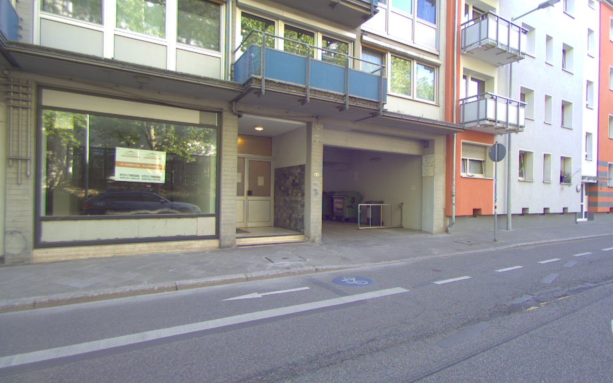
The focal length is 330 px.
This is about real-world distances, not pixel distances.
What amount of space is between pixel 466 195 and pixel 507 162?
9.38ft

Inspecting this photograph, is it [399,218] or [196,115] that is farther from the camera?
[399,218]

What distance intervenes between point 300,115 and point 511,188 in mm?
10701

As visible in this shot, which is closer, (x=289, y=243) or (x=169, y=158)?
(x=289, y=243)

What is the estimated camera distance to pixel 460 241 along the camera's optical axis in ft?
33.7

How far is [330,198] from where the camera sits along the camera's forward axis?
54.3ft

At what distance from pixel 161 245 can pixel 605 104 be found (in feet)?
81.4

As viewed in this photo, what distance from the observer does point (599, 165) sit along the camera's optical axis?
18906 mm

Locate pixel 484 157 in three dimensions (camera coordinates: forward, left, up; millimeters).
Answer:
(13810, -7535, 1381)

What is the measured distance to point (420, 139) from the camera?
1253 centimetres

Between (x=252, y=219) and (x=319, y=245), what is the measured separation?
133 inches

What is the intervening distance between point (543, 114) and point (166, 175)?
63.4 ft

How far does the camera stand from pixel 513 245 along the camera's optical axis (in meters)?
10.1

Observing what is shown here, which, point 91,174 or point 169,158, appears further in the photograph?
point 91,174

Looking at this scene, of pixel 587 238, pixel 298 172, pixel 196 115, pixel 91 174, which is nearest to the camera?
pixel 196 115

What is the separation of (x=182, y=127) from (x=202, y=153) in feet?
3.63

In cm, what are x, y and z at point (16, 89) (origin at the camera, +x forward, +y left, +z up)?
(619, 543, 184)

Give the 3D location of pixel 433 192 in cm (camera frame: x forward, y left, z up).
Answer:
(1211, -473, -5)

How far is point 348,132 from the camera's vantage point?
10.8 m

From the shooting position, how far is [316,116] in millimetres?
9516

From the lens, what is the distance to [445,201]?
12254 mm

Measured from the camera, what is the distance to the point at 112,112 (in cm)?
710

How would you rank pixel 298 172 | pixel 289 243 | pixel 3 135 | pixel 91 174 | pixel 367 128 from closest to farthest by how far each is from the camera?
1. pixel 3 135
2. pixel 289 243
3. pixel 298 172
4. pixel 367 128
5. pixel 91 174
